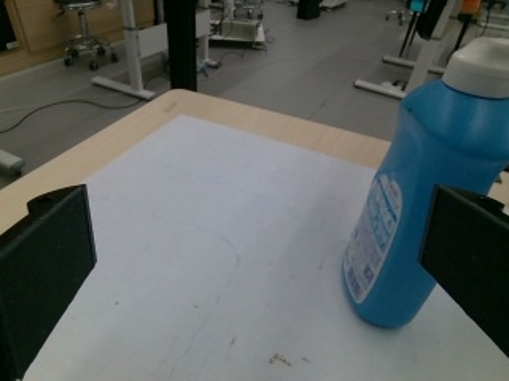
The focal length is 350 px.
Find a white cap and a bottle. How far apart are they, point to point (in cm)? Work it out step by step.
White cap: at (487, 67), depth ≈ 16.0 cm
Bottle: at (458, 138), depth ≈ 16.8 cm
Difference across the image ≈ 3.3 cm
Depth difference = 16.8 - 16.0 = 0.8 cm
Total distance = √(difference across the image² + depth difference²) = √(3.3² + 0.8²) = 3.4 cm
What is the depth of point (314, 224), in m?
0.341
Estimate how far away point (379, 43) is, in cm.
317.7
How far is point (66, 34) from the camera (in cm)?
247.5
